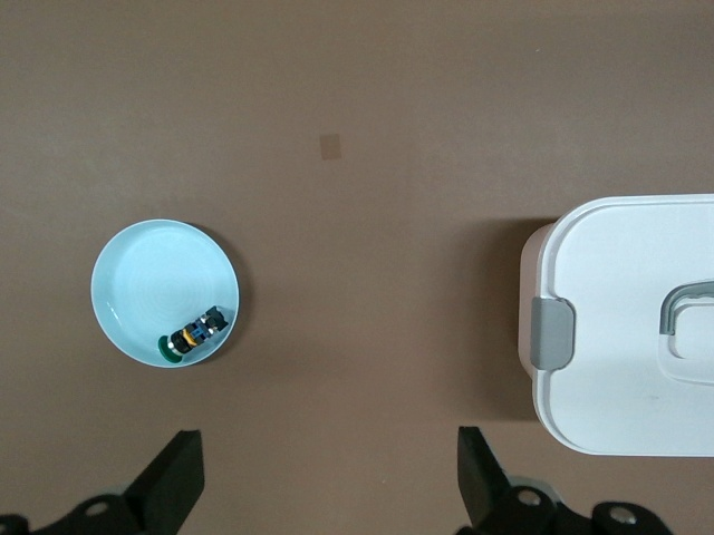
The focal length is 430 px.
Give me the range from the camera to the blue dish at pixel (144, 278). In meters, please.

0.544

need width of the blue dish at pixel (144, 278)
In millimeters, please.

185

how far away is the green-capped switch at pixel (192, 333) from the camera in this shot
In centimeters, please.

51.2

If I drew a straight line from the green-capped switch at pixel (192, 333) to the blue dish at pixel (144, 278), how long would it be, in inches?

4.1

